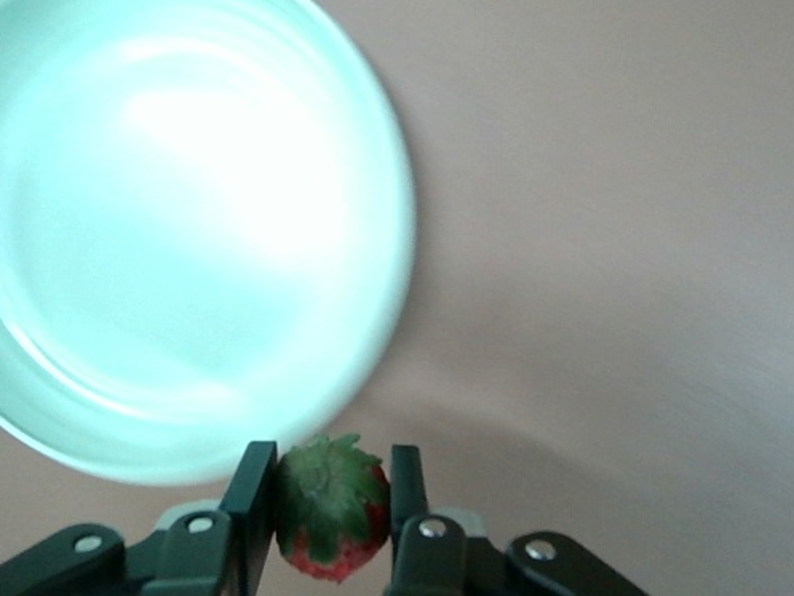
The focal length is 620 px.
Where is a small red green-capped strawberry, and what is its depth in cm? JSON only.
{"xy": [329, 508], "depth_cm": 14.1}
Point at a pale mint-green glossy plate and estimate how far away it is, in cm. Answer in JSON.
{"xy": [95, 182], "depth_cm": 24.9}
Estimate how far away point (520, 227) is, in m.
0.234
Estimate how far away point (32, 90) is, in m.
0.246
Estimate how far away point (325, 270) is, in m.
0.237
